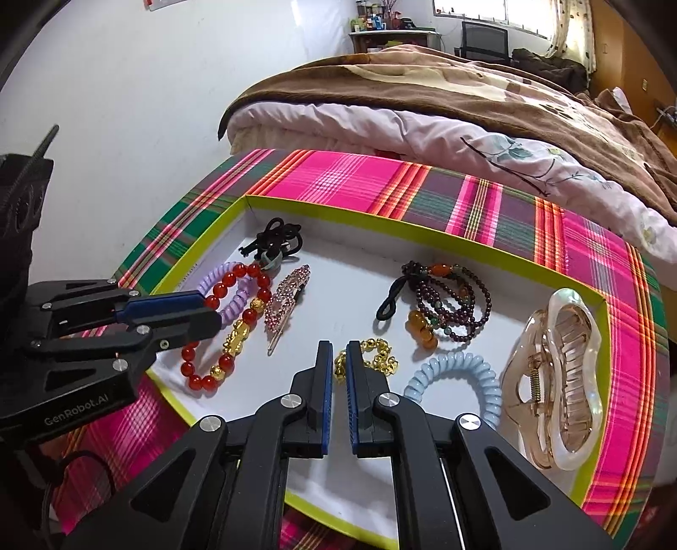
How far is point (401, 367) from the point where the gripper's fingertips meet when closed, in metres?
0.04

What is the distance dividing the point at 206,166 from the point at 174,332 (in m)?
1.44

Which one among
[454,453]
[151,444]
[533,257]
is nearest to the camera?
[454,453]

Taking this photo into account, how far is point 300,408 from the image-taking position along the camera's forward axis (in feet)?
0.25

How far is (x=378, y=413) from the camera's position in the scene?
7.6cm

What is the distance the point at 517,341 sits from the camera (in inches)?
4.90

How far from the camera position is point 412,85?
572 mm

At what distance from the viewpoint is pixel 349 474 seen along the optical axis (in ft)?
0.34

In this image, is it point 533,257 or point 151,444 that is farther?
point 533,257

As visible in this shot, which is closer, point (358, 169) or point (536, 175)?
point (358, 169)

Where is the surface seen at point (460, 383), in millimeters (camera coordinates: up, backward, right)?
(-52, -120, 65)

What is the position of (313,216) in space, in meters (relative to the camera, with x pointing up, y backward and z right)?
(0.048, -0.180, -0.016)

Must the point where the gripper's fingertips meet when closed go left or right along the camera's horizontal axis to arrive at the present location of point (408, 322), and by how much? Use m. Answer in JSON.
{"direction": "right", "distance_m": 0.040}

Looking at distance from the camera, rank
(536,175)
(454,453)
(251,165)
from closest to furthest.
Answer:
(454,453) → (251,165) → (536,175)

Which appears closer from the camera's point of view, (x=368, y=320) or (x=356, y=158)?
(x=368, y=320)

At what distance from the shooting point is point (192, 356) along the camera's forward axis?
0.484ft

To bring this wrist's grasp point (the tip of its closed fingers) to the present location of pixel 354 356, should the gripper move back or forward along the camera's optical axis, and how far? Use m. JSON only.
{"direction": "back", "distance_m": 0.022}

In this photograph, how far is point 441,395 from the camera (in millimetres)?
118

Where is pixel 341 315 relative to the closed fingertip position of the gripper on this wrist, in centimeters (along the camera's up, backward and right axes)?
(1.8, -2.7, 0.2)

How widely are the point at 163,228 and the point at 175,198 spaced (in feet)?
3.77

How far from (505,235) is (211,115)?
58.99 inches

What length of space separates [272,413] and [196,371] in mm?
106

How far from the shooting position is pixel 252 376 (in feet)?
0.47

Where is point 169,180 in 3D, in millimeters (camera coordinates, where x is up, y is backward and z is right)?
(533, -1063, -859)

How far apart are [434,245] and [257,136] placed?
2.207 ft

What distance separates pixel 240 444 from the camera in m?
0.06

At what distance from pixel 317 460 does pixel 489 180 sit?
0.49 metres
